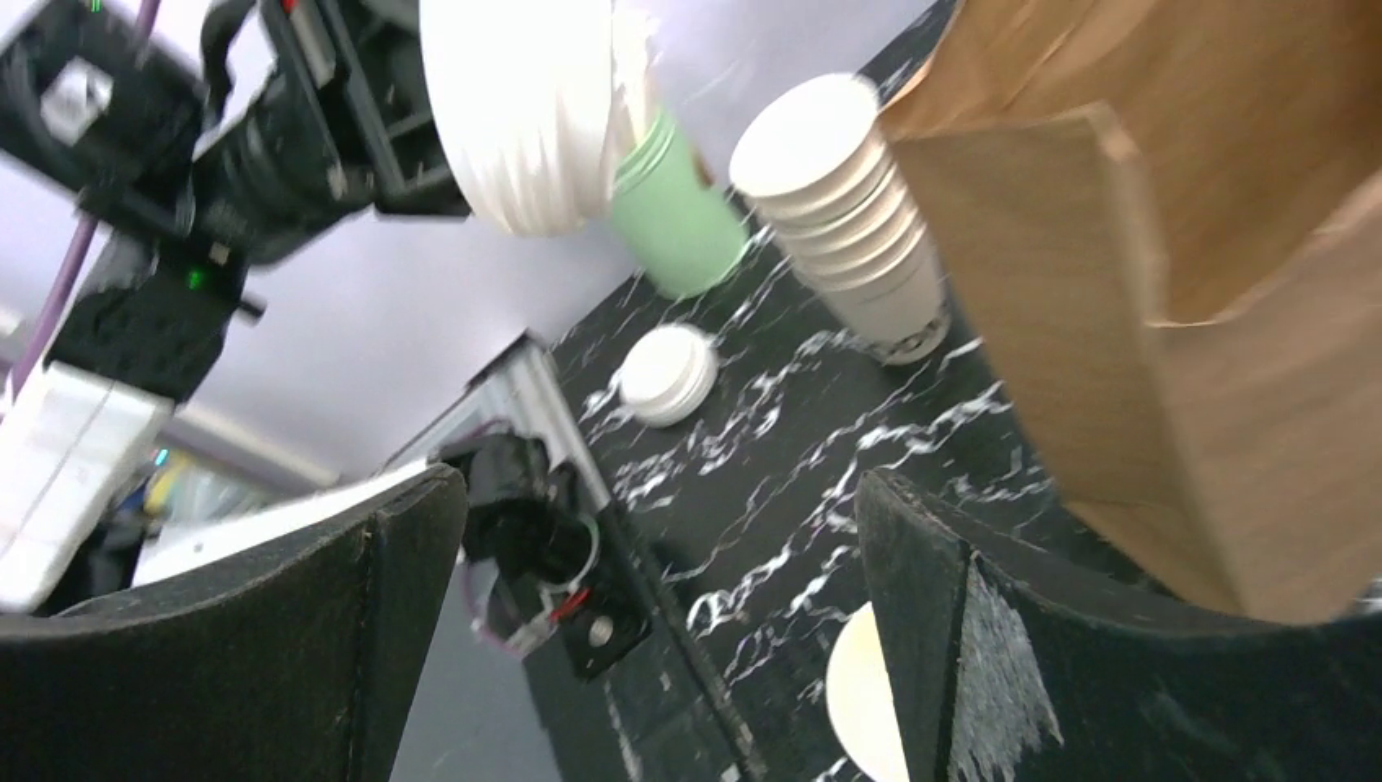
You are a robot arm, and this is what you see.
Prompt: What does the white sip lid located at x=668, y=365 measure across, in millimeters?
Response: 92 mm wide.

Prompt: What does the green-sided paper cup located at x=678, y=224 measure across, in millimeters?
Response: 87 mm wide.

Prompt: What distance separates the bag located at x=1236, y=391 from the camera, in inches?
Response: About 5.9 in.

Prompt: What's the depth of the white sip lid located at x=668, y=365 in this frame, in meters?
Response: It's 0.609 m away.

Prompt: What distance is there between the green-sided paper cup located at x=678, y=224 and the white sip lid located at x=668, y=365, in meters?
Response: About 0.128 m apart.

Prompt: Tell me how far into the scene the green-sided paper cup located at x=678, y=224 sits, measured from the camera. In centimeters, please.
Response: Somewhere near 62.7 cm.

